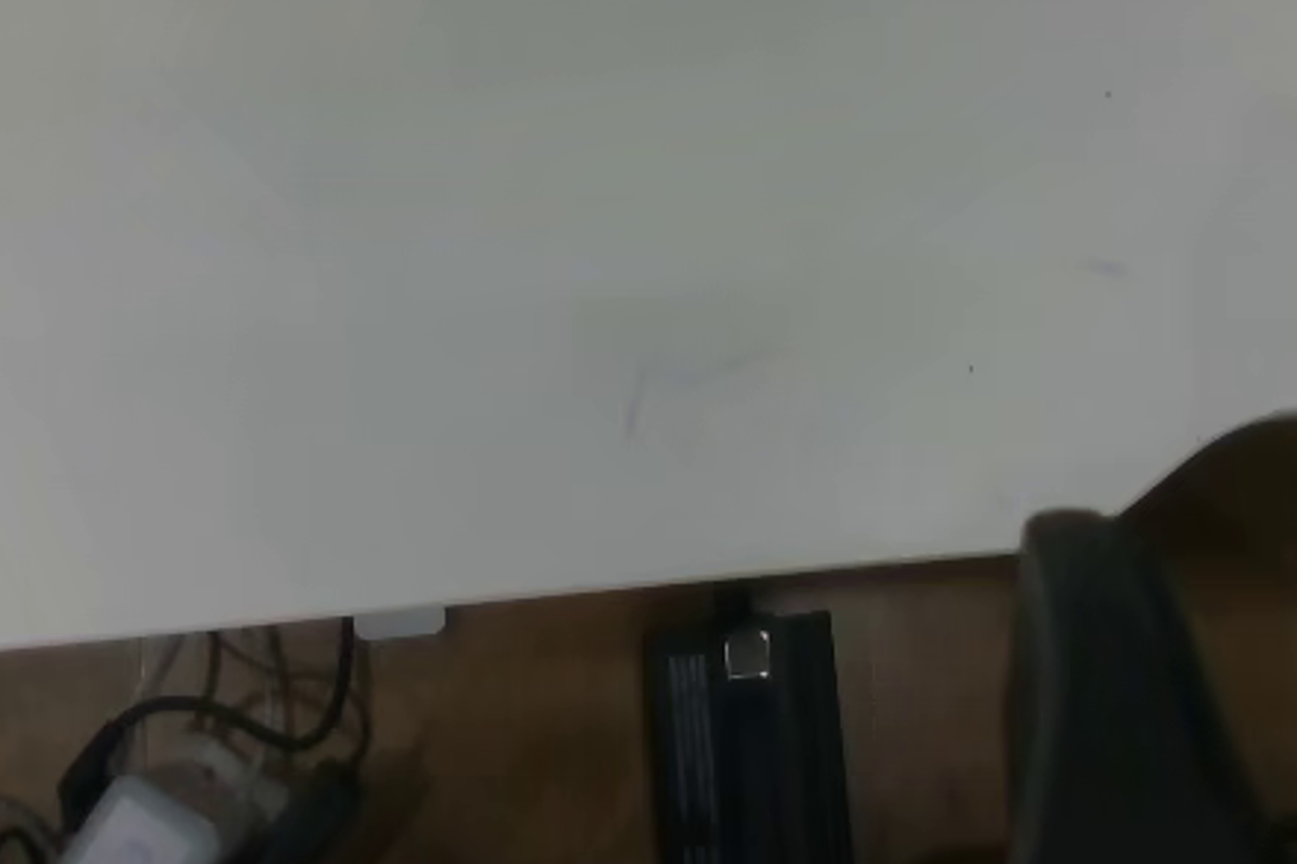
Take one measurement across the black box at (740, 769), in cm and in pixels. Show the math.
Actual size ≈ 12.8 cm
Opposite edges: (654, 778), (845, 760)
Apparent size = √((845 − 654)² + (778 − 760)²) = 192 px
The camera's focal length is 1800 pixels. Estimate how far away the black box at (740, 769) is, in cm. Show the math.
Depth = focal length × actual size ÷ apparent size = 1800 × 12.8 ÷ 192 = 120.0 cm
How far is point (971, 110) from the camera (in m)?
0.410
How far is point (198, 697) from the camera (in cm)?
125.8
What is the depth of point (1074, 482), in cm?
39.4
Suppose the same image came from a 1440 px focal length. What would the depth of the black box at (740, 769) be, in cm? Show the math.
Depth = focal length × actual size ÷ apparent size = 1440 × 12.8 ÷ 192 = 96.0 cm
